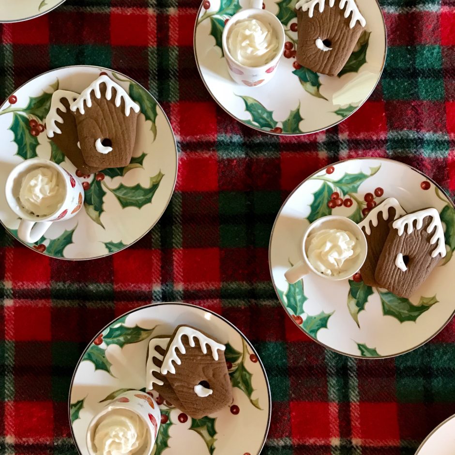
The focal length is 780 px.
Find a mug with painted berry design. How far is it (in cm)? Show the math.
Position in the image: (41, 196)
Edges: (19, 238), (59, 165)
Apparent span = √((59 - 19)² + (238 - 165)²) = 83 px
Actual span ≈ 8.4 cm
Distance from the camera = focal length × actual span / apparent span = 780 × 8.4 / 83 = 78.9 cm
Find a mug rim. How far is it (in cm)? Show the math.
Position in the image: (16, 174)
Edges: (23, 219), (44, 158)
Apparent span = √((44 - 23)² + (219 - 158)²) = 65 px
Actual span ≈ 6.5 cm
Distance from the camera = focal length × actual span / apparent span = 780 × 6.5 / 65 = 78.0 cm
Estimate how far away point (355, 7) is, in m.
0.813
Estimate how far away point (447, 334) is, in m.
0.849
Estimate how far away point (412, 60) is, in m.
0.856
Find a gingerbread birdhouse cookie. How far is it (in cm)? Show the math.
Position in the image: (105, 123)
Edges: (101, 76), (109, 167)
Apparent span = √((109 - 101)² + (167 - 76)²) = 91 px
Actual span ≈ 9.6 cm
Distance from the camera = focal length × actual span / apparent span = 780 × 9.6 / 91 = 82.3 cm
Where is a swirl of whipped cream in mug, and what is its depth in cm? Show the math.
Position in the image: (332, 251)
Edges: (306, 253), (359, 249)
Apparent span = √((359 - 306)² + (253 - 249)²) = 53 px
Actual span ≈ 5.5 cm
Distance from the camera = focal length × actual span / apparent span = 780 × 5.5 / 53 = 80.9 cm
